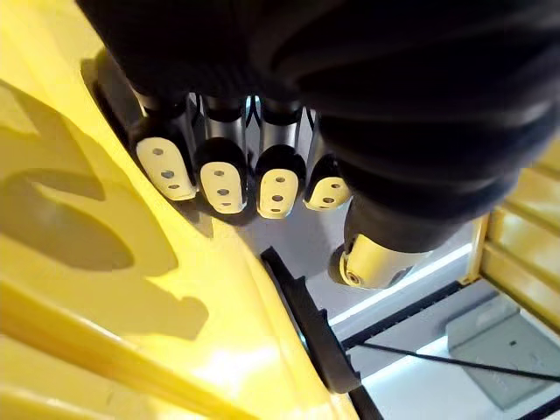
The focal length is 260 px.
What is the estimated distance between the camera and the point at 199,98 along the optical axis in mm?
129

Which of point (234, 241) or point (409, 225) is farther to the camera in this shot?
point (234, 241)

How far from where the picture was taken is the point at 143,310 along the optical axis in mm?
73

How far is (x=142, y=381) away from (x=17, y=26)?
0.13m

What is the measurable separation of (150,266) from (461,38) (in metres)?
0.10

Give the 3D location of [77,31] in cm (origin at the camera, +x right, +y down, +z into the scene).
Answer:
(-10.6, -9.5, 13.3)

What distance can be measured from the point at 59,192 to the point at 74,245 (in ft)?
0.05

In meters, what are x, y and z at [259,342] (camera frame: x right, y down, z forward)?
(-0.014, 0.064, 0.136)

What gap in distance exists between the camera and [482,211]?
0.07 meters

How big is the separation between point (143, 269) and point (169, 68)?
0.06 m

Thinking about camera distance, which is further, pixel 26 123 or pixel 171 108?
pixel 171 108

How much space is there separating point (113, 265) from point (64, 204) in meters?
0.02

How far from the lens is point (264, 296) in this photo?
182 millimetres

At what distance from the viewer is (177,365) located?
0.237 ft

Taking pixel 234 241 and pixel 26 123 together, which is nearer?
pixel 26 123

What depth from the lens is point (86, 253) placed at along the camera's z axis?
0.219 ft

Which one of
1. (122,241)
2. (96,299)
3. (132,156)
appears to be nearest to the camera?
(96,299)

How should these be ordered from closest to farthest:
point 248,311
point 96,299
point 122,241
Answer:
point 96,299 < point 122,241 < point 248,311

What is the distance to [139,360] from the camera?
6.2cm

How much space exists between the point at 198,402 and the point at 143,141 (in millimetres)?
87

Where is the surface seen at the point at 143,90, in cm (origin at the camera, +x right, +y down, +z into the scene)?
(-4.3, -3.8, 8.0)

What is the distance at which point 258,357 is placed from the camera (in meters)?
0.12

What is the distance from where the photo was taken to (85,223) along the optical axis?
73 mm
